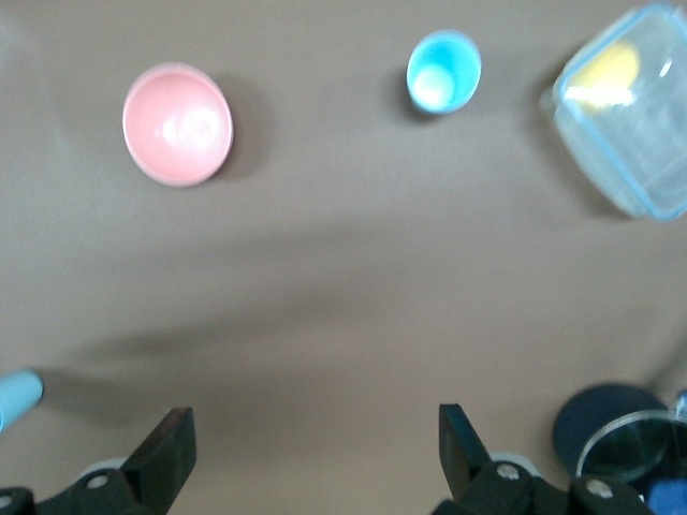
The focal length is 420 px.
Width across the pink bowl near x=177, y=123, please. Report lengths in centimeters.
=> Around 13 cm, I'd say.
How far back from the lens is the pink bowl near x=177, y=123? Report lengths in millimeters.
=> I'd say 530 mm.
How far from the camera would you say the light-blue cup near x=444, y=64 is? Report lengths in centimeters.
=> I'd say 50 cm.
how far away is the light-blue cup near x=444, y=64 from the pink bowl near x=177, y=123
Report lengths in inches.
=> Best guess: 13 in.
